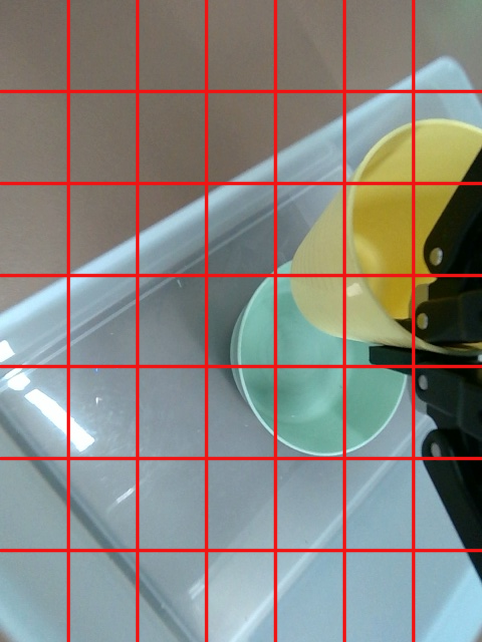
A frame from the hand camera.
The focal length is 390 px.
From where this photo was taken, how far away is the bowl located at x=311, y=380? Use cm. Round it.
~28 cm
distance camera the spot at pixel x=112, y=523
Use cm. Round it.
~22 cm
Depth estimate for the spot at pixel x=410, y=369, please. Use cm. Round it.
~13 cm
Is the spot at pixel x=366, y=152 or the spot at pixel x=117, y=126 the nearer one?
The spot at pixel x=117, y=126
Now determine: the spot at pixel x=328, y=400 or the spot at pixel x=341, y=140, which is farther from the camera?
The spot at pixel x=341, y=140
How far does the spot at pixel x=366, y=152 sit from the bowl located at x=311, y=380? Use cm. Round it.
~19 cm
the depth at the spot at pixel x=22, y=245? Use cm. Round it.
~22 cm
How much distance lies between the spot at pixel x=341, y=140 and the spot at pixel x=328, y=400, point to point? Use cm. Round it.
~21 cm
